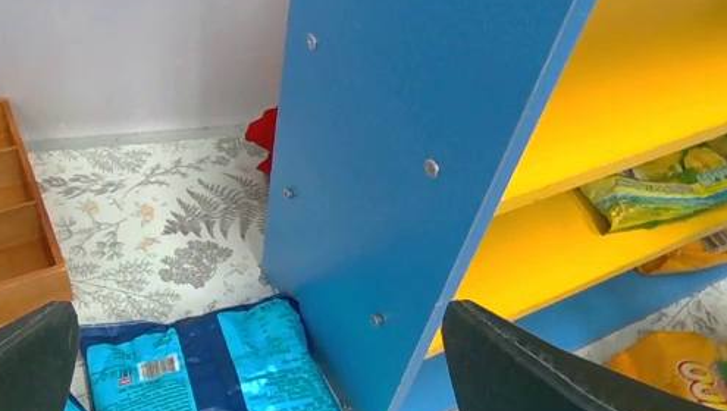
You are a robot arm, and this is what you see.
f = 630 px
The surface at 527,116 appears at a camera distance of 27.2 cm.
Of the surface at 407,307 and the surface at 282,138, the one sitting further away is the surface at 282,138.
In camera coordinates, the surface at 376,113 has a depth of 36.1 cm.
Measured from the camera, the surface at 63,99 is 66.3 cm away.
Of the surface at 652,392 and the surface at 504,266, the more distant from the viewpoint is the surface at 504,266.
